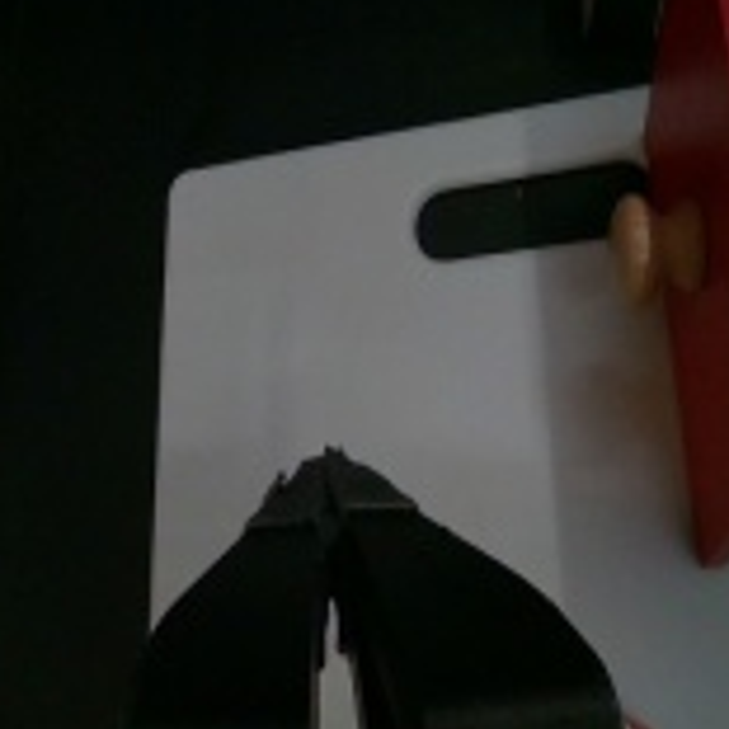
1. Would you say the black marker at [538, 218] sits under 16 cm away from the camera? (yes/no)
no
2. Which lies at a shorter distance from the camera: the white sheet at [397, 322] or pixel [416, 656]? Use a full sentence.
Out of the white sheet at [397, 322] and pixel [416, 656], closest to the camera is pixel [416, 656].
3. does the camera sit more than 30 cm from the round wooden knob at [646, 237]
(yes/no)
no
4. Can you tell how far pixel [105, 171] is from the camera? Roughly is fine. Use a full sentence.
Pixel [105, 171] appears at a camera distance of 32 cm.
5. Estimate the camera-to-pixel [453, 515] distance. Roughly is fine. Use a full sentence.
The z-distance from the camera to pixel [453, 515] is 25 cm.
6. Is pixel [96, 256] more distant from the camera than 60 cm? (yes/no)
no
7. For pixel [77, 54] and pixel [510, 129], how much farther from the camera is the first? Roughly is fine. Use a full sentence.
Taking pixel [510, 129] as the reference, pixel [77, 54] is farther away by 6 cm.
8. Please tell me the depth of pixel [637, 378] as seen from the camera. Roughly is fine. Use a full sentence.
The range from the camera to pixel [637, 378] is 25 cm.
